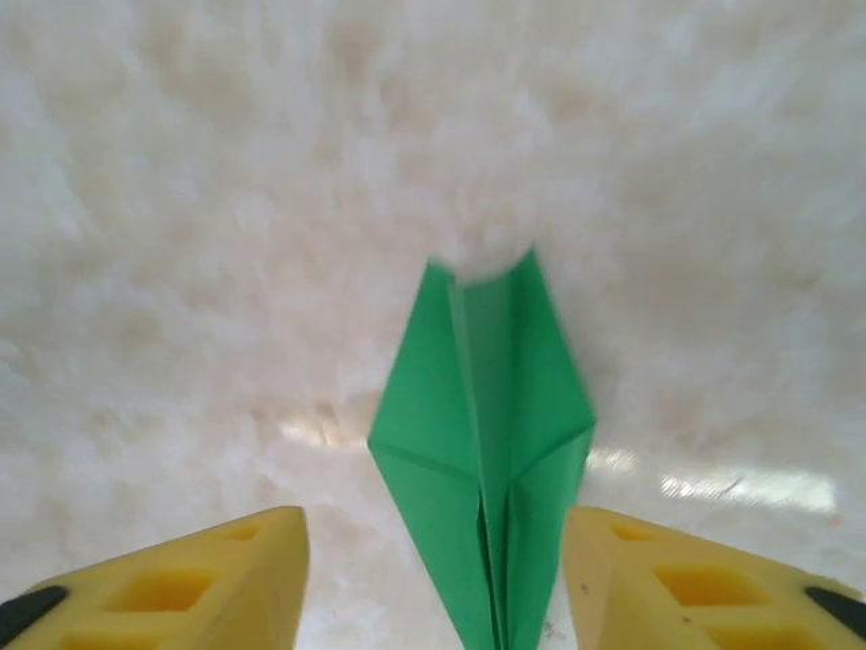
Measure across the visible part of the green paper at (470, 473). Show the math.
True size ≈ 16.7 cm
Edge pixels: (439, 597), (528, 253)
Size in pixels = √((528 − 439)² + (597 − 253)²) = 355 px
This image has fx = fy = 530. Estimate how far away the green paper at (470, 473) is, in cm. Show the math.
Distance = focal length × true size / size in pixels = 530 × 16.7 / 355 = 24.9 cm
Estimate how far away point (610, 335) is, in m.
0.253
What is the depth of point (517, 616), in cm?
23.3
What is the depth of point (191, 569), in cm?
7.0
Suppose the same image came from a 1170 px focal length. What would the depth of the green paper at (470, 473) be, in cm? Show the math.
Distance = focal length × true size / size in pixels = 1170 × 16.7 / 355 = 55.0 cm
